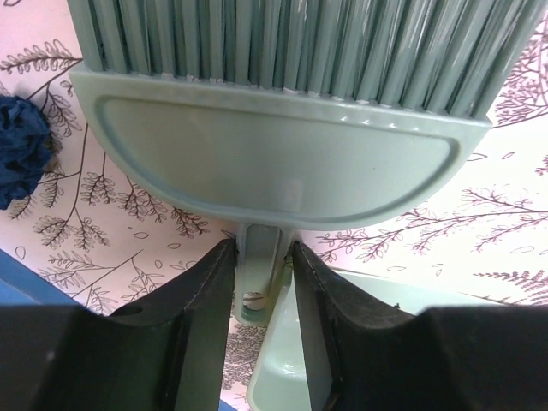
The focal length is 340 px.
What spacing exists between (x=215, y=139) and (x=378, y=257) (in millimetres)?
90

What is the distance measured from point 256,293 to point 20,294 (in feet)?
0.402

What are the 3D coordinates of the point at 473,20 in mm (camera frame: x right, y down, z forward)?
(51, -47, 83)

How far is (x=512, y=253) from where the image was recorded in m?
0.142

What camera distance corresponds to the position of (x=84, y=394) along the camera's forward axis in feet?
0.109

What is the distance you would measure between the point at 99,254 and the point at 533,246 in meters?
0.194

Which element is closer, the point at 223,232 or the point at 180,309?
the point at 180,309

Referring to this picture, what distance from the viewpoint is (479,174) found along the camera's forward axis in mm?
117

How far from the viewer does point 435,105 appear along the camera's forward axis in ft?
0.324

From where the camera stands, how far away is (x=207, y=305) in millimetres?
79

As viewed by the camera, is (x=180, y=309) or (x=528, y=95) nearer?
(x=180, y=309)

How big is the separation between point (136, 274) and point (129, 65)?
10.9 centimetres

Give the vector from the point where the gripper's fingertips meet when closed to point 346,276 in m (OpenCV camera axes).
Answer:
(0.039, 0.014, 0.010)

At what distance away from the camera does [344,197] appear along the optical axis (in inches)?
4.77

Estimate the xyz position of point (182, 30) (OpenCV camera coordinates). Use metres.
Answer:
(-0.023, -0.049, 0.092)

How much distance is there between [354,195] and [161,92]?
7.3 centimetres

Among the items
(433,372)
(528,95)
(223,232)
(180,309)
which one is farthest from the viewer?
(223,232)

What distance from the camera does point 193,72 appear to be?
0.098m

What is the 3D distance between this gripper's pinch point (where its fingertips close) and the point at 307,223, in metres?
0.029

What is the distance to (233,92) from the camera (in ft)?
0.323

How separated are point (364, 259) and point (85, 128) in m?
0.124

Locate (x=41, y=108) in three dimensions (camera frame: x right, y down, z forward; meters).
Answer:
(-0.076, -0.034, 0.111)

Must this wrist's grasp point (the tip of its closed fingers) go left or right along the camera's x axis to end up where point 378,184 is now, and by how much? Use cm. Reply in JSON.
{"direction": "right", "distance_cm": 4.0}

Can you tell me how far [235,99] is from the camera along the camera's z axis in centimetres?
10.0

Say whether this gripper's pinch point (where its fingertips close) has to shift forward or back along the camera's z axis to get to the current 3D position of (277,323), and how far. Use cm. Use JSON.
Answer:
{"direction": "forward", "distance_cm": 3.7}

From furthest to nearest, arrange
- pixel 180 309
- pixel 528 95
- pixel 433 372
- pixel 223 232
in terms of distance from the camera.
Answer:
pixel 223 232, pixel 528 95, pixel 180 309, pixel 433 372

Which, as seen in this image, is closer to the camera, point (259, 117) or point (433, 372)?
point (433, 372)
